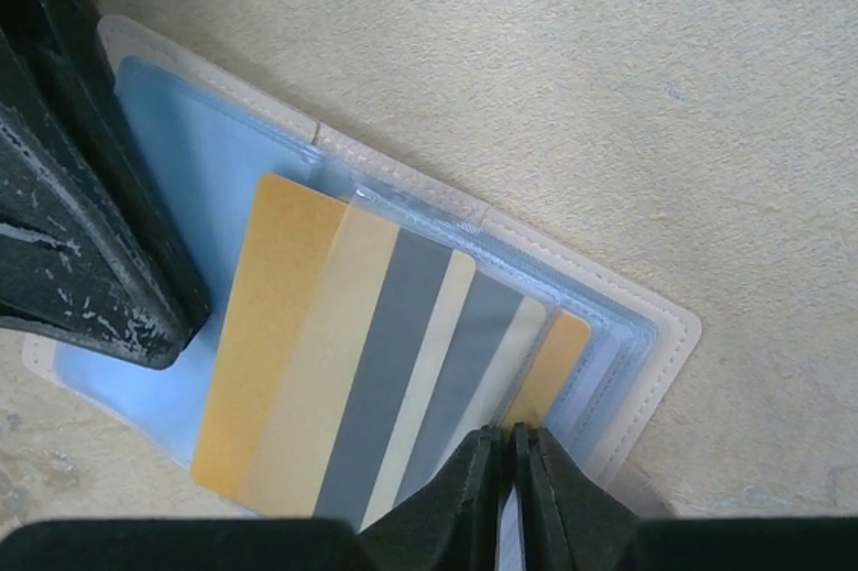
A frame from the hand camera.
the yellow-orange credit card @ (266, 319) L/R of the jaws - left
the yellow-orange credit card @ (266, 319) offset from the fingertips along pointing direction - 2.7 cm
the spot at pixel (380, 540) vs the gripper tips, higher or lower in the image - lower
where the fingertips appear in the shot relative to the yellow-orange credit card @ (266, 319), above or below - below
